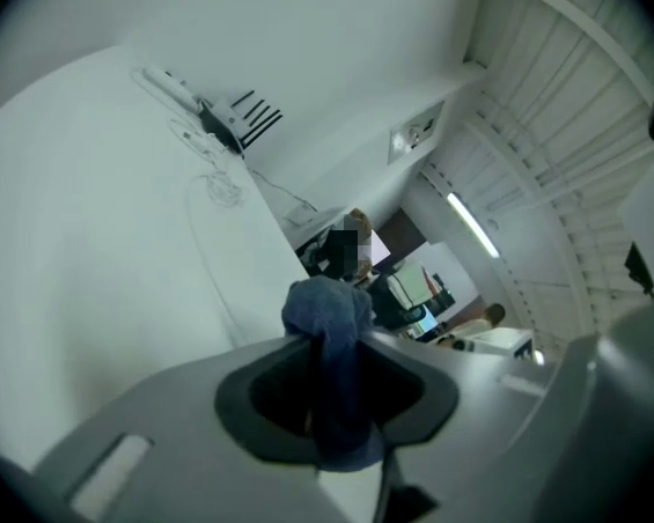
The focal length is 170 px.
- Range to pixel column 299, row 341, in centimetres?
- Pixel column 299, row 341 sits about 9.7 centimetres away.
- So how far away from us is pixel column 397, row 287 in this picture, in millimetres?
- Its depth is about 1261 millimetres.
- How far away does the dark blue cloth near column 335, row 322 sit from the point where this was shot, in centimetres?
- That's 10.3 centimetres.
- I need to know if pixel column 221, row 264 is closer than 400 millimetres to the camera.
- Yes.
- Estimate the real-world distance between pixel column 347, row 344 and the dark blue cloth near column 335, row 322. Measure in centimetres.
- Somewhere around 1.6 centimetres.
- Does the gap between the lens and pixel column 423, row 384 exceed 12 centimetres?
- No.
